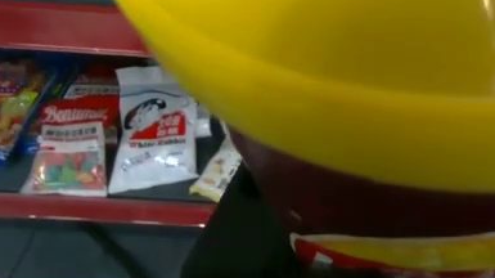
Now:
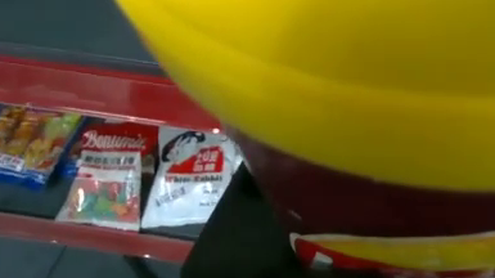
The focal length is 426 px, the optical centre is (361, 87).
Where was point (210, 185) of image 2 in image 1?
[174, 148]
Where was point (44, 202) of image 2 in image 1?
[6, 177]
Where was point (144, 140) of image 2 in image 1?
[105, 111]
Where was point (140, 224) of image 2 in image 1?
[107, 190]
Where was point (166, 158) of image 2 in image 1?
[129, 126]
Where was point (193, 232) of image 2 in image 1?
[163, 193]
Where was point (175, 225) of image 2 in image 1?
[143, 188]
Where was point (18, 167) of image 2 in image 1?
out of view
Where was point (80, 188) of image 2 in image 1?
[43, 161]
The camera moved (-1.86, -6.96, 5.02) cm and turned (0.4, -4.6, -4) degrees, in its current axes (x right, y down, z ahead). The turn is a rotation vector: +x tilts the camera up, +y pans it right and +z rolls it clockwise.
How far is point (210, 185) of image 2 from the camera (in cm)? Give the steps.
In image 1: (174, 148)
Lens distortion: small
With the camera's turn undone = (174, 148) rotated by (-0.4, 4.6, 4) degrees = (210, 137)
Shift in y = 137 − 185 = -48 px
Pixels from centre = 137 − 87 = 50 px
Depth = (focal length × move down − pixels from centre × move ahead) / shift = (426 × (-6.96) − 50 × 5.02) / (-48) = (-2964.96 − 251) / (-48) = -3215.96 / (-48) = 67.0 cm
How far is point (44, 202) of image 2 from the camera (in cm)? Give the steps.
In image 1: (6, 177)
Lens distortion: small
With the camera's turn undone = (6, 177) rotated by (-0.4, 4.6, 4) degrees = (55, 152)
Shift in y = 152 − 202 = -50 px
Pixels from centre = 152 − 87 = 65 px
Depth = (focal length × move down − pixels from centre × move ahead) / shift = (426 × (-6.96) − 65 × 5.02) / (-50) = (-2964.96 − 326.3) / (-50) = -3291.26 / (-50) = 65.8 cm
